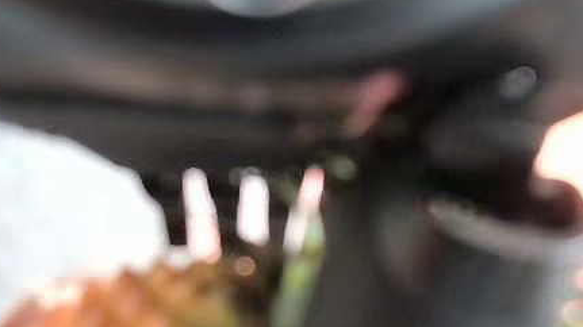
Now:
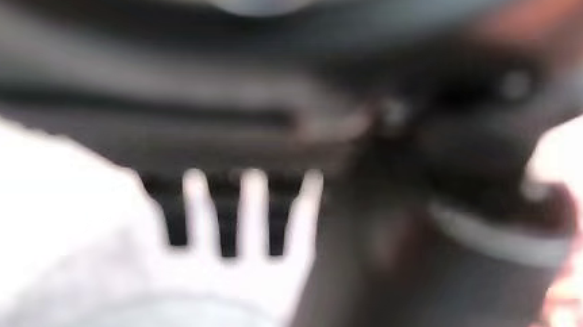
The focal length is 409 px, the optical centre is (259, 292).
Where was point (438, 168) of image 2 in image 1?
on the gripper
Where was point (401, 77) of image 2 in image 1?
on the gripper
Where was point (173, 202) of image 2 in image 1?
on the gripper
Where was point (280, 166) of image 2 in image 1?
on the gripper
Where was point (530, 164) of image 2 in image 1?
on the gripper
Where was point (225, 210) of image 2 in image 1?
on the gripper
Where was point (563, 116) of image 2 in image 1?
on the gripper
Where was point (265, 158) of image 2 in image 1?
on the gripper
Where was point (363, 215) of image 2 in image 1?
on the gripper
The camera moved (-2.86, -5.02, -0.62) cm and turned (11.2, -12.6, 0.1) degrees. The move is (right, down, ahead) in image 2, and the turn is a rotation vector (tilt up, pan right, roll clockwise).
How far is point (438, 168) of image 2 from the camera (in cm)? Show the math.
Match in image 1: it moves with the camera, so can't triangulate
Depth by eye ≈ 5.0 cm
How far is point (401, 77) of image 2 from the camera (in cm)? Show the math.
Match in image 1: it moves with the camera, so can't triangulate
Depth by eye ≈ 4.7 cm
